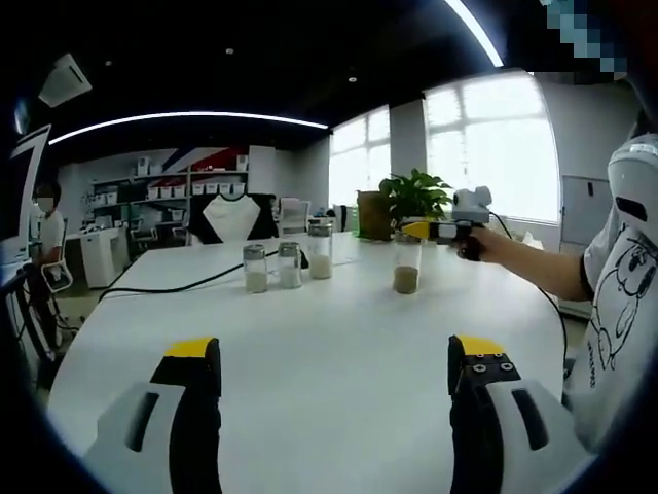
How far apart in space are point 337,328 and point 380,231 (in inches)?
34.08

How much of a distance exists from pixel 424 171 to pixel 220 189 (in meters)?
4.198

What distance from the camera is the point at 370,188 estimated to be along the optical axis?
3539 mm

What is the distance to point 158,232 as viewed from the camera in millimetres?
3561

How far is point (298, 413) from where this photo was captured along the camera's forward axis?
0.463ft

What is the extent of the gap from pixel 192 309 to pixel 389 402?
0.336 metres

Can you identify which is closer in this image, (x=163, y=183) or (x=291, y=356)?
(x=291, y=356)

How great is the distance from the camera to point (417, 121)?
2.526 meters

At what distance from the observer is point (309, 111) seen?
12.180 ft

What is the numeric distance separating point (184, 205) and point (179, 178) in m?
0.677

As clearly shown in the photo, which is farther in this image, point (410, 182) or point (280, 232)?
point (280, 232)

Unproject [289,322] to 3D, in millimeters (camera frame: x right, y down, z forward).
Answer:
(-68, 115, 300)

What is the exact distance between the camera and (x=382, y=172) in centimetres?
328.3

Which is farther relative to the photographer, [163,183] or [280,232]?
[163,183]

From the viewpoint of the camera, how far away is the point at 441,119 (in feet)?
7.449

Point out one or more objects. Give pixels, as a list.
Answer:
- black cable (197, 283)

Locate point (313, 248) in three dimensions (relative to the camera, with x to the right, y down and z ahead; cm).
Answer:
(-5.2, 0.9, 49.5)

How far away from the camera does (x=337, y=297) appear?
15.59 inches
